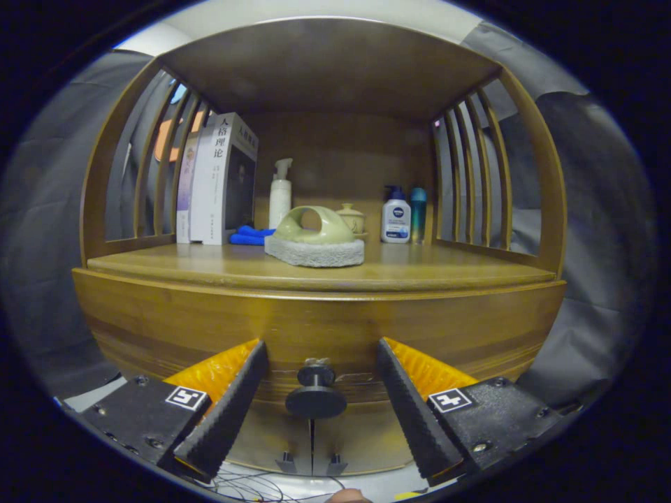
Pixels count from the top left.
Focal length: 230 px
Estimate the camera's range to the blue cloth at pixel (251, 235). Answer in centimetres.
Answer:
Depth: 33.7 centimetres.
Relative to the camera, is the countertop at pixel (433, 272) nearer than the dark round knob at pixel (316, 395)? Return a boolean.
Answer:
false
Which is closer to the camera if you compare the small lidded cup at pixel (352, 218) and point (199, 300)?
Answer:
Point (199, 300) is in front.
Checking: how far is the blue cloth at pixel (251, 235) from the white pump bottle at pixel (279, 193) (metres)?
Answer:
About 0.140 metres.
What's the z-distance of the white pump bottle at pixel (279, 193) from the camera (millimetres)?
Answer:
About 428 millimetres from the camera.
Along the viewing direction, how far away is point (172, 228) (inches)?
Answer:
About 12.5 inches from the camera.
